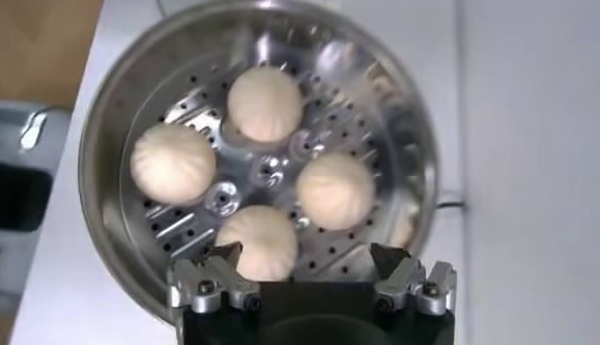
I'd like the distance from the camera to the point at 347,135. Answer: It's about 37.4 cm away.
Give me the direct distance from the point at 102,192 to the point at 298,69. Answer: Best guess: 23.2 cm.
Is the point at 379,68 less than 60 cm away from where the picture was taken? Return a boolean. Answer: True
